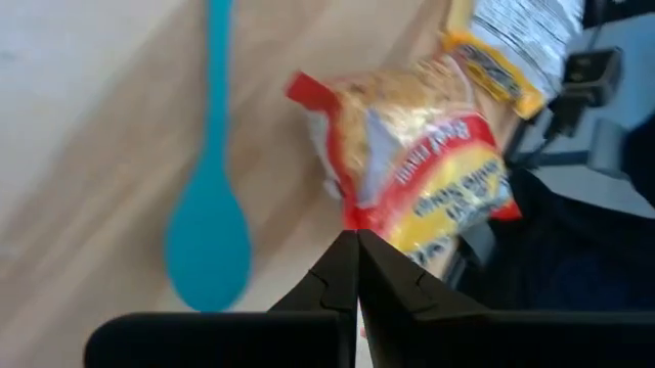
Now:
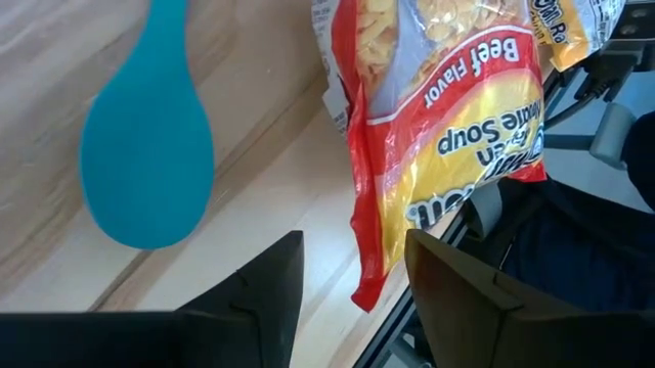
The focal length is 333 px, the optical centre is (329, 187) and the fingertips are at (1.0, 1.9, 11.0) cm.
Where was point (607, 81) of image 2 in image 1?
[568, 120]
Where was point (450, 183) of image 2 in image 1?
[429, 237]
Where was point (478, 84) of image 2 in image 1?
[440, 160]
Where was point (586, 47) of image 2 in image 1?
[541, 98]
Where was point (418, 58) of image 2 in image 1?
[387, 155]
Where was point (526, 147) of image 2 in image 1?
[490, 197]
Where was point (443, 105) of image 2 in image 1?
[414, 181]
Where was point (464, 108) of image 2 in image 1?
[431, 180]
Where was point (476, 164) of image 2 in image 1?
[447, 219]
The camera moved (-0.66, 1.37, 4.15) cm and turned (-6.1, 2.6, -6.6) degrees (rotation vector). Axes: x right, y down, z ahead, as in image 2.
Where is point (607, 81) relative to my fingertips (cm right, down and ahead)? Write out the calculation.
Same point in image 1: (568, 120)
Lens distortion: small
Corrected for the turn = (568, 120) rotated by (6.1, -2.6, 6.6) degrees = (559, 112)
Disparity in x = 559 - 607 = -48 px
Pixels from centre = 559 - 329 = 230 px
Depth = (focal length * move right - pixels from centre * move ahead) / disparity = (333 * (-0.66) - 230 * 4.15) / (-48) = (-219.78 - 954.5) / (-48) = -1174.28 / (-48) = 24.5 cm
Right of the camera ~ 20.7 cm
Down from the camera ~ -8.0 cm
Offset = (right, down, depth) - fingertips = (20.7, -8.0, 24.5) - (1.0, 1.9, 11.0) = (19.7, -9.9, 13.5) cm
Between the fingers? no
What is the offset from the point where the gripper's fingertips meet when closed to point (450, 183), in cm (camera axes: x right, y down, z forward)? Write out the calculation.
Same point in image 1: (429, 237)
Lens distortion: small
Corrected for the turn = (429, 237) rotated by (6.1, -2.6, 6.6) degrees = (407, 211)
Disparity in x = 407 - 450 = -43 px
Pixels from centre = 407 - 329 = 78 px
Depth = (focal length * move right - pixels from centre * move ahead) / disparity = (333 * (-0.66) - 78 * 4.15) / (-43) = (-219.78 - 323.7) / (-43) = -543.48 / (-43) = 12.6 cm
Right of the camera = (x - centre x) * depth / focal length = (450 - 329) * 12.6 / 333 = 4.6 cm
Down from the camera = (y - centre y) * depth / focal length = (183 - 187) * 12.6 / 333 = -0.2 cm
Offset = (right, down, depth) - fingertips = (4.6, -0.2, 12.6) - (1.0, 1.9, 11.0) = (3.6, -2.1, 1.6) cm
Between the fingers? no
